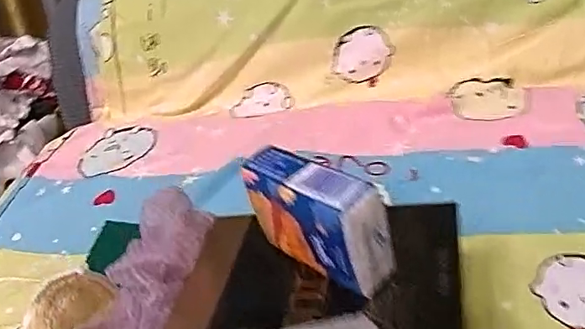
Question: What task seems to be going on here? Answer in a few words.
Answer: Moving a small packet

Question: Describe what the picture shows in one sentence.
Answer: A blurry blue and orange packet is tilted over a dark flat object, with a fluffy pale purple item beside it, on a colourful striped sheet printed with cartoon faces.

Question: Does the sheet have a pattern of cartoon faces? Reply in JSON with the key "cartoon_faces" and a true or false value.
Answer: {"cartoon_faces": true}

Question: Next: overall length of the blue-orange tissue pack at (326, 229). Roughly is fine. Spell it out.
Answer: eight centimetres

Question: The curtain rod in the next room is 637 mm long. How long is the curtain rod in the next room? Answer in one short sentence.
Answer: The curtain rod is 637 mm long.

